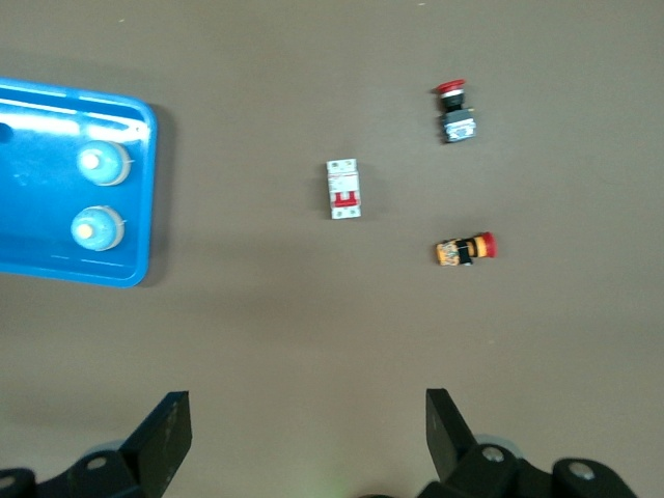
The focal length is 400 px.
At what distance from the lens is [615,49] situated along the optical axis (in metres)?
0.543

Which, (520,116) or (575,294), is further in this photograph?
(575,294)

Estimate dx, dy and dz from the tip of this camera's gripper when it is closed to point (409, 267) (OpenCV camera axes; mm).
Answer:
(122, -35, 433)

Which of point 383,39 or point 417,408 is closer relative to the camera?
point 383,39

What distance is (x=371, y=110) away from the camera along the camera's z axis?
1.834 ft

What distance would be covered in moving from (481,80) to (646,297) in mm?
411

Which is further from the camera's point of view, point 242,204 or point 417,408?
point 417,408

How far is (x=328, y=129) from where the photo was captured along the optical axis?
564 millimetres

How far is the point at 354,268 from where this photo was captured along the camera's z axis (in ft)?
1.961

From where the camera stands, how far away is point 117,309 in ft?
2.005

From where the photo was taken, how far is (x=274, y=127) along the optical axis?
1.849 ft

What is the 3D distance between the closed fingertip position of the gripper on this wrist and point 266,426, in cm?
53.8

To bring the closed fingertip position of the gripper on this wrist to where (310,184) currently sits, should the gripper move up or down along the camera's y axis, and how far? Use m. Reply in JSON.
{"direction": "up", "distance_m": 0.155}

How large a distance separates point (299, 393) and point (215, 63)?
50.3 centimetres

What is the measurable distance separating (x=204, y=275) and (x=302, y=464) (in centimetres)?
34.8

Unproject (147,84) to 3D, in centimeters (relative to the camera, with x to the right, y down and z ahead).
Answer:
(-26.0, -23.1, 55.5)

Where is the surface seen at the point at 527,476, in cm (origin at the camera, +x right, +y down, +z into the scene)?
(4.9, 5.7, 10.1)

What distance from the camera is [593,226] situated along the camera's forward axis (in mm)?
584

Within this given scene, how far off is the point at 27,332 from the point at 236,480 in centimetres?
40.6

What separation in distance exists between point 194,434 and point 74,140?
48.3 cm

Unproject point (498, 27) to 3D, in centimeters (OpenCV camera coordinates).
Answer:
(22.2, -30.2, 53.9)

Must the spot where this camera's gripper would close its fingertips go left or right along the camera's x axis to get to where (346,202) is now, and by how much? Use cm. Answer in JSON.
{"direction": "right", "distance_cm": 2.6}

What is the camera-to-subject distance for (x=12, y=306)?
2.003 ft

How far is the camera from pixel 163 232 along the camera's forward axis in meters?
0.590

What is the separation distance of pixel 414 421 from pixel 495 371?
5.91 inches
